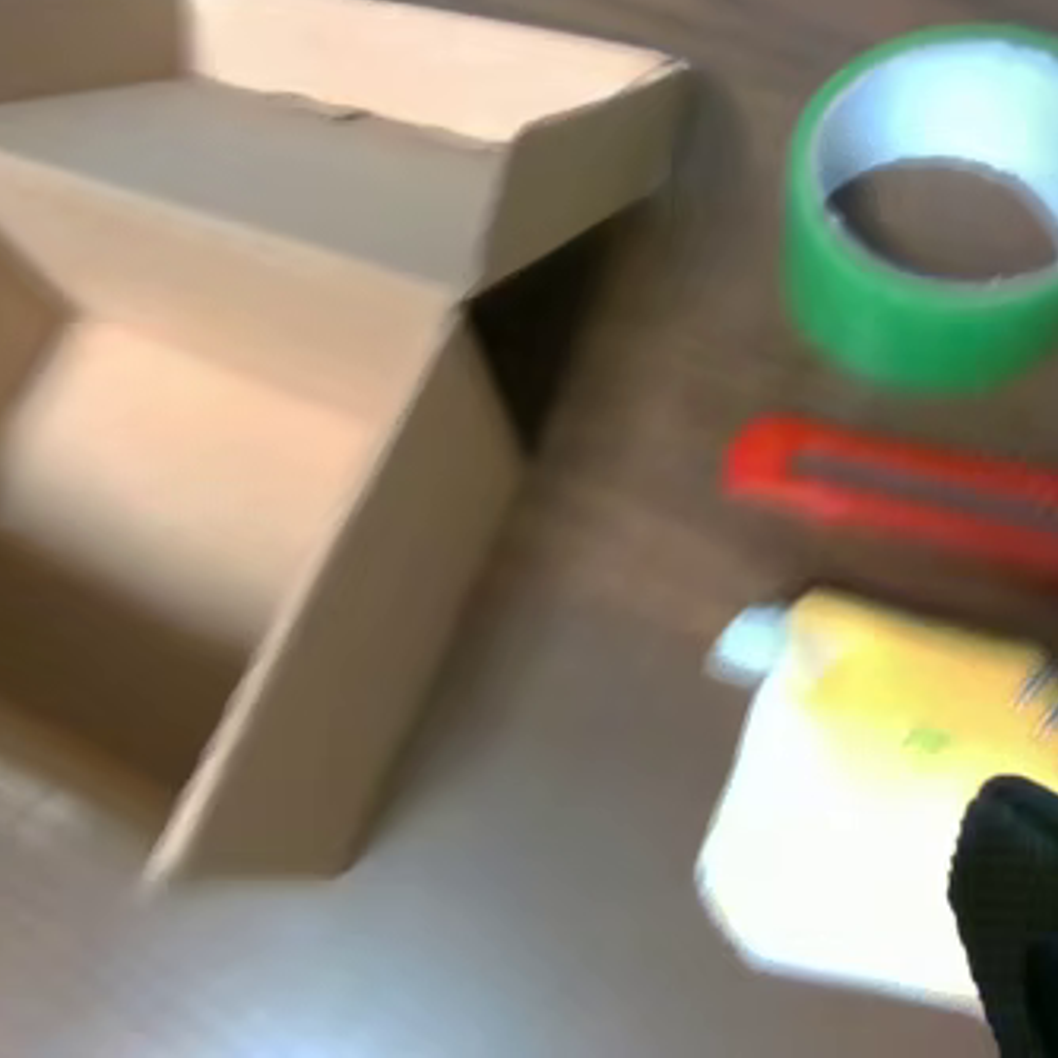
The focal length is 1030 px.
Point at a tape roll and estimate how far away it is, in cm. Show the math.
Pixel: (980, 96)
Edges: (972, 26), (972, 388)
Span in the image = 388 - 26 = 362 px
Actual span ≈ 9.8 cm
Distance from the camera = focal length · actual span / span in the image = 1030 · 9.8 / 362 = 27.9 cm
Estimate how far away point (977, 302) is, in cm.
25.1
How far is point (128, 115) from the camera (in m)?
0.330
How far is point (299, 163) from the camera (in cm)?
30.6
